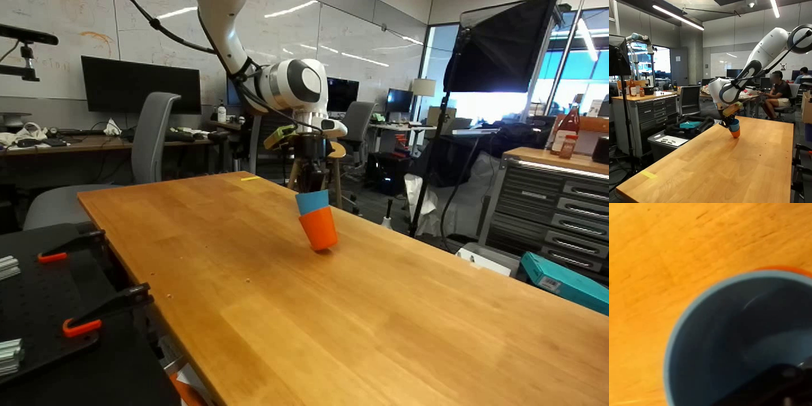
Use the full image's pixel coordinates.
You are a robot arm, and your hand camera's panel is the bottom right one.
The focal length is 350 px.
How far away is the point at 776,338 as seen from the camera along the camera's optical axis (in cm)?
19.9

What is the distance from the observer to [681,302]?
0.30m

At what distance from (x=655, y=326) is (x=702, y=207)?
11.5 cm

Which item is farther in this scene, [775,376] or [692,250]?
[692,250]

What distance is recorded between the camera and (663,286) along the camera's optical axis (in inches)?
11.96

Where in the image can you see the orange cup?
[791,269]

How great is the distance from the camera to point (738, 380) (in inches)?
7.85

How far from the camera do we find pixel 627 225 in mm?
308

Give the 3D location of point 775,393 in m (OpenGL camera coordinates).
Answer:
(0.020, -0.028, -0.107)

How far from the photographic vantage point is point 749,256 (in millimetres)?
254

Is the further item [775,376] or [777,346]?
[777,346]

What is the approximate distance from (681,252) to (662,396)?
0.458 ft

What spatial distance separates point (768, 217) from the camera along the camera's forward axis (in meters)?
0.24

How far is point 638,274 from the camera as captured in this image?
315 millimetres

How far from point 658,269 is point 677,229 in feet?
0.13

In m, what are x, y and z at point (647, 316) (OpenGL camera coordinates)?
(-0.053, -0.010, -0.323)

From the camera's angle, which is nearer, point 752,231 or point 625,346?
point 752,231

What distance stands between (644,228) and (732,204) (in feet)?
0.27
